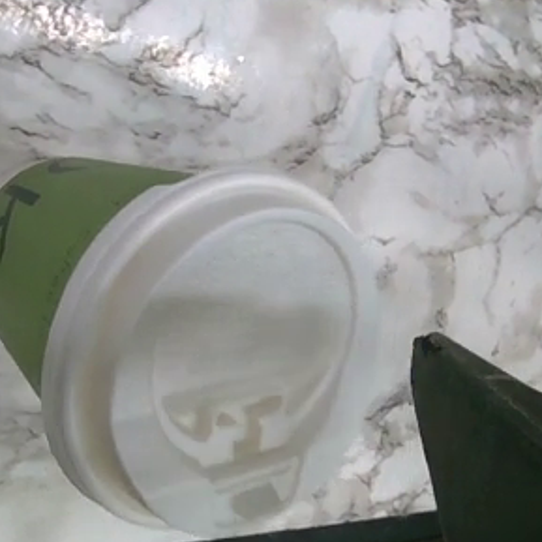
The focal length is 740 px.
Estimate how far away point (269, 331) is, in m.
0.169
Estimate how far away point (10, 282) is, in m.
0.190
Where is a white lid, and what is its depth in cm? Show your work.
Pixel: (210, 357)
Edge pixels: (182, 527), (241, 172)
Size in the image = √((241 − 182)² + (527 − 172)²) = 360 px
Actual size ≈ 7.9 cm
Distance = focal length × actual size ÷ size in the image = 740 × 7.9 ÷ 360 = 16.2 cm
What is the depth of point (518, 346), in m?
0.472
